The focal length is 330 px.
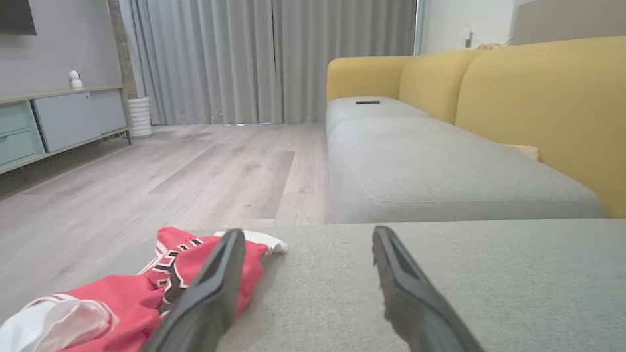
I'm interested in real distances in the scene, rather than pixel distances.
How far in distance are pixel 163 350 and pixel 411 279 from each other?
0.058m

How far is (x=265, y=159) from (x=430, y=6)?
84.70 inches

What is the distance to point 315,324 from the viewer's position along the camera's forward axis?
0.288 metres

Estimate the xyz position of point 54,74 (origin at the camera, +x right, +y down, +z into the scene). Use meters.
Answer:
(-2.023, -0.802, 2.522)

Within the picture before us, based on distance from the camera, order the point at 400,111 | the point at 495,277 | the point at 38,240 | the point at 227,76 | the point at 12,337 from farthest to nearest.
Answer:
the point at 227,76
the point at 400,111
the point at 38,240
the point at 495,277
the point at 12,337

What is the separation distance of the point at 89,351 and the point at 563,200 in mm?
849

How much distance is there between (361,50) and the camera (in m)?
3.725

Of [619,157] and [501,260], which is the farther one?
[619,157]

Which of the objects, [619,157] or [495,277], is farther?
[619,157]

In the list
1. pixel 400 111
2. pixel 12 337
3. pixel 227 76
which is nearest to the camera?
pixel 12 337

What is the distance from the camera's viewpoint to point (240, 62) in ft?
12.388

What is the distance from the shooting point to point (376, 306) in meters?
0.307

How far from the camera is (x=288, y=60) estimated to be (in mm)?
3768

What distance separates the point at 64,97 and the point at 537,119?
2596 mm

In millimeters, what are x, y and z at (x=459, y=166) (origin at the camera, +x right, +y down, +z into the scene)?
(365, -23, 818)

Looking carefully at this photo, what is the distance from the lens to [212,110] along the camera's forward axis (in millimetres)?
3950

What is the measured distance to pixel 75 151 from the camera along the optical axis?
2735 millimetres

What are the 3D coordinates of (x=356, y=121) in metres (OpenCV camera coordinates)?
(0.202, -0.250, 1.549)

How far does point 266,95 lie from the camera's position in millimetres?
3887

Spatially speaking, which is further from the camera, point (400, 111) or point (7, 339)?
point (400, 111)

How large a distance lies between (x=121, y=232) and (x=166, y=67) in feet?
9.976

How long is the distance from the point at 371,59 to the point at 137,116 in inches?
89.08

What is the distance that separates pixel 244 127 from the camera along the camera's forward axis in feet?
12.204
